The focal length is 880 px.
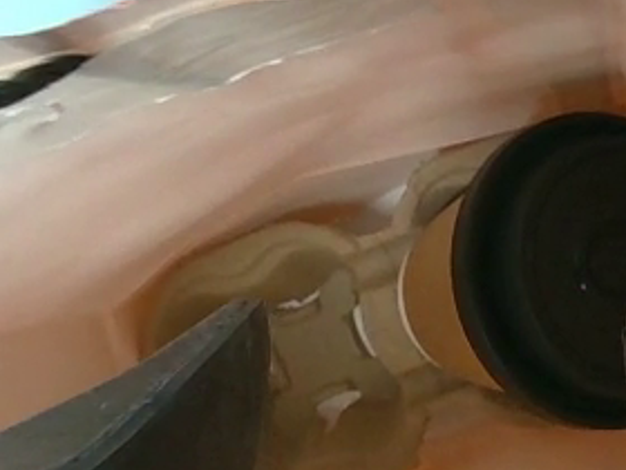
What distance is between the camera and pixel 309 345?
0.374 m

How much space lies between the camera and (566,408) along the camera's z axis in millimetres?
227

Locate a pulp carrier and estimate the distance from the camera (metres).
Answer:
(298, 348), 0.376 metres

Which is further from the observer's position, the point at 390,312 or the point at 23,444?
the point at 390,312

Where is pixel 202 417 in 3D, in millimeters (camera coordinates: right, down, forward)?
(-14, 23, 115)

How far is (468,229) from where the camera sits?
0.230 m

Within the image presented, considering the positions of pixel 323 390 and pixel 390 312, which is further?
pixel 323 390

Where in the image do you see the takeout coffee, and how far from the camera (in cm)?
(598,265), 22.3 cm

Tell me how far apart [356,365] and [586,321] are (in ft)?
0.520

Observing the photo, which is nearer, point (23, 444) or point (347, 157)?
point (23, 444)

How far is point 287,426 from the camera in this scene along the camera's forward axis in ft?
1.226

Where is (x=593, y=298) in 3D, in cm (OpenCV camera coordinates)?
(7.3, 1.7, 22.2)

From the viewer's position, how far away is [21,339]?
29.7 centimetres

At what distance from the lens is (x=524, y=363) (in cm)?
22.6

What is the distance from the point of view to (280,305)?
1.215 ft

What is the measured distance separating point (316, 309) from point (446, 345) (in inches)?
3.70

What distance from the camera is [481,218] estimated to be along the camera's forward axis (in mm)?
229

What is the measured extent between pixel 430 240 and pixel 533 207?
6.8 centimetres

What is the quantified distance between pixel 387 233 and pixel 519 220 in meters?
0.100
